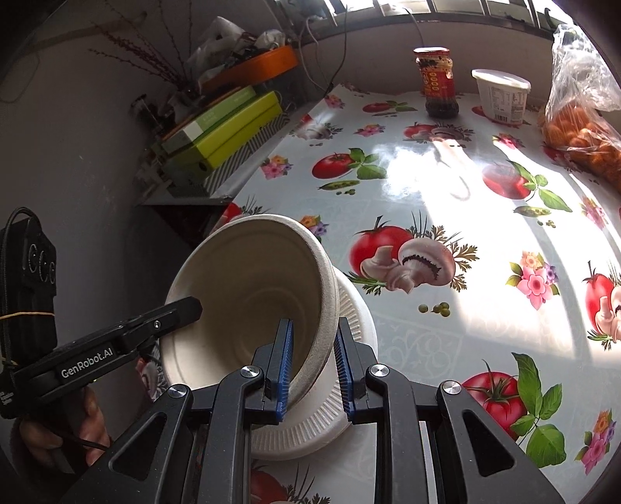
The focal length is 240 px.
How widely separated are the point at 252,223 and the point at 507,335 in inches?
8.13

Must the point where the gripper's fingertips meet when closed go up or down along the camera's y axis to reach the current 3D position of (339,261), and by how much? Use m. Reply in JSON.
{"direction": "up", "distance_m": 0.038}

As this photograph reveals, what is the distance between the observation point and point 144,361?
0.257 meters

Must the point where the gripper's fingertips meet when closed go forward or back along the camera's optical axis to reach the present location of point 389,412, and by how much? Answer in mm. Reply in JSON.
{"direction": "back", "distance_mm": 72}

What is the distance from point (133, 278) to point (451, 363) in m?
1.135

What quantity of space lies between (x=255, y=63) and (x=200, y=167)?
31.7cm

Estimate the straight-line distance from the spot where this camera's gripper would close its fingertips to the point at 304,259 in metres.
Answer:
0.041

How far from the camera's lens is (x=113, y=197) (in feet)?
2.341

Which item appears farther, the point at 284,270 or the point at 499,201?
the point at 499,201

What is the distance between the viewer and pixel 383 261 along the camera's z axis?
0.212 m

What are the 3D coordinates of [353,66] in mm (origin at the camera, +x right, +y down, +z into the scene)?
(121, -543, 484)

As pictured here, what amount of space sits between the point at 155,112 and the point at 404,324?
114.5 cm

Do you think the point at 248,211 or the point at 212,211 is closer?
the point at 248,211

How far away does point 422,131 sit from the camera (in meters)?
0.318

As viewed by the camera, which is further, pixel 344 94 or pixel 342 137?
pixel 344 94

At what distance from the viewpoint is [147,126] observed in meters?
0.738

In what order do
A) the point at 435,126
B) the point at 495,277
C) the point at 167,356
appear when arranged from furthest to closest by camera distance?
the point at 435,126
the point at 495,277
the point at 167,356

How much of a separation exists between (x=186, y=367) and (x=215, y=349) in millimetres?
28

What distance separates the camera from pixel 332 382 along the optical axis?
0.148m

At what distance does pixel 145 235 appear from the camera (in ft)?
2.880

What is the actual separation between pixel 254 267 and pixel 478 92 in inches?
25.13

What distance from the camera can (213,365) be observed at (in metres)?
0.155

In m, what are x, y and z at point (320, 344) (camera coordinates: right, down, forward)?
(0.004, 0.034, 0.096)

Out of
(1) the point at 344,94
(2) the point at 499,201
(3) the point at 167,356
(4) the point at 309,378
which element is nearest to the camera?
(4) the point at 309,378

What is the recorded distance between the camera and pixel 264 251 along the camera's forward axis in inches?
6.44

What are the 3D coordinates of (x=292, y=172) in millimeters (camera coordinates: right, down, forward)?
(-30, -150, 372)

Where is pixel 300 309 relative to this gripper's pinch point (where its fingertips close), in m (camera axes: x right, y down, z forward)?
(-0.008, -0.005, 0.032)
